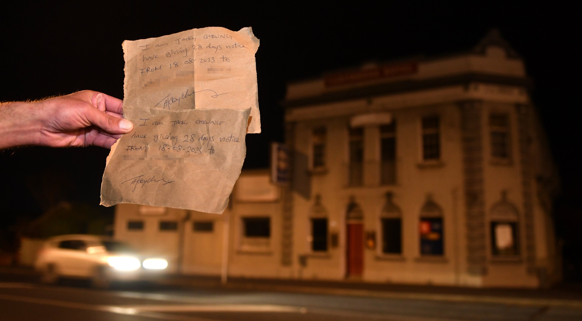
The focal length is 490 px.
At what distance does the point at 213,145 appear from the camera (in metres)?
1.80

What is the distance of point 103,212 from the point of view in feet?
100

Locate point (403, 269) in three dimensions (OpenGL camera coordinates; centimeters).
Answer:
(448, -431, -1934)

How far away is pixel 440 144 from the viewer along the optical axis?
19.3m

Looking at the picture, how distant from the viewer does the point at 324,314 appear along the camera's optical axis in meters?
10.9

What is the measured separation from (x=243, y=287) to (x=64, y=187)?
28221 mm

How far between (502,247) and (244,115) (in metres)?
18.8

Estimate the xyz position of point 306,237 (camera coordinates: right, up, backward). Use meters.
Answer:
(0.68, -3.44, -21.77)

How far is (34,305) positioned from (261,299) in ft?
19.1

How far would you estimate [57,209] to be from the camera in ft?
98.4

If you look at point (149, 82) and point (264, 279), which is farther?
point (264, 279)

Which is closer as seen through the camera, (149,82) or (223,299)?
(149,82)

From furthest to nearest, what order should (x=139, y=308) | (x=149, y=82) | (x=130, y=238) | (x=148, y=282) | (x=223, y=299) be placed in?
1. (x=130, y=238)
2. (x=148, y=282)
3. (x=223, y=299)
4. (x=139, y=308)
5. (x=149, y=82)

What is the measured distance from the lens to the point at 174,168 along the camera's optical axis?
1.84 metres

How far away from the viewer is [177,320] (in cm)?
976

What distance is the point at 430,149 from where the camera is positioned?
19.7 m

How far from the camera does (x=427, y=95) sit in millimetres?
19547

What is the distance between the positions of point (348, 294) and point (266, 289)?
3.34m

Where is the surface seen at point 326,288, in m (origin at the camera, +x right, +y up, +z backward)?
(1.26, -4.51, -17.06)

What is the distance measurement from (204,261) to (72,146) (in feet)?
73.3

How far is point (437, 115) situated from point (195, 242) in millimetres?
13221

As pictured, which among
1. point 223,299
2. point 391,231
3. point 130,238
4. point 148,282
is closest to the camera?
point 223,299
